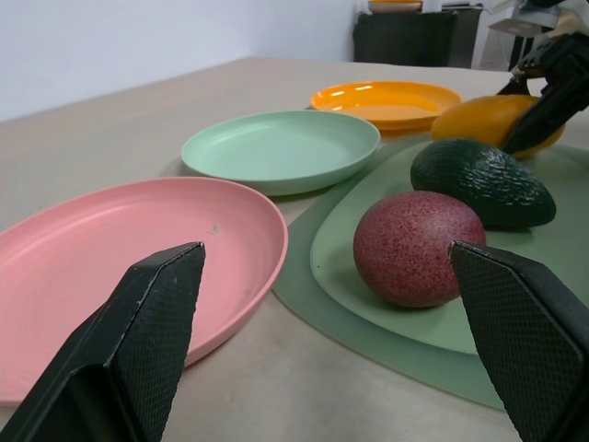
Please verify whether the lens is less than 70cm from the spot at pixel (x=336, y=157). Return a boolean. True
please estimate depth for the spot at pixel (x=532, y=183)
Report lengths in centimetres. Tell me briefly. I'd say 21.7cm.
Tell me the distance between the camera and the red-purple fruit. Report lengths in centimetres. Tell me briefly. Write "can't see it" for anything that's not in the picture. I'd estimate 16.0cm.
